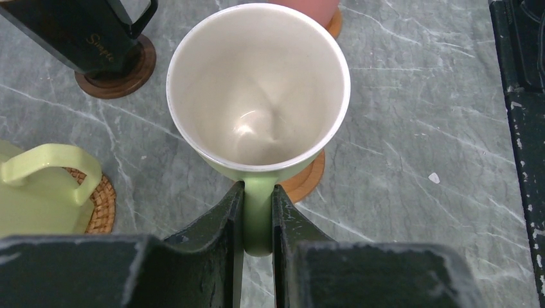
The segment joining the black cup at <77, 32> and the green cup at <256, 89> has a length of 6.6 in.
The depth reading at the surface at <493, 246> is 9.0 in.
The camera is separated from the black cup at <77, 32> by 8.7 in.
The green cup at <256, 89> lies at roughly 6.8 in from the camera.
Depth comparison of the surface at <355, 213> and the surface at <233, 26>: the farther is the surface at <355, 213>.
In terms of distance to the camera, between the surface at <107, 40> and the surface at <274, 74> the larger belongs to the surface at <107, 40>.
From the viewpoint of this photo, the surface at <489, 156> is 9.9 in away.
